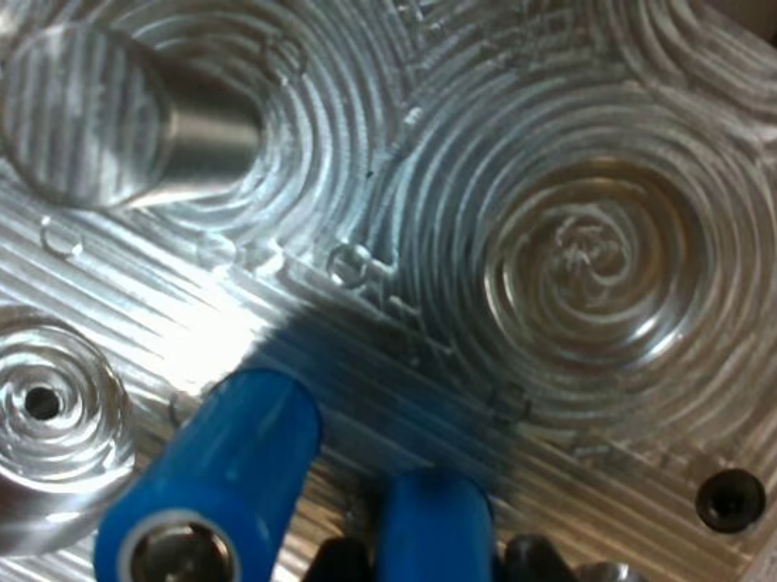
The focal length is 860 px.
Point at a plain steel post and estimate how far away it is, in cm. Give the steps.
Location: (111, 115)
Edges: (130, 37), (130, 204)
Size in the image = 204 - 37 = 167 px
Real size ~ 1.5 cm
Depth = focal length * real size / size in the image = 860 * 1.5 / 167 = 7.7 cm
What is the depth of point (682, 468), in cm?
13.3
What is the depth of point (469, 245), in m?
0.125
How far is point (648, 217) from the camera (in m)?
0.125
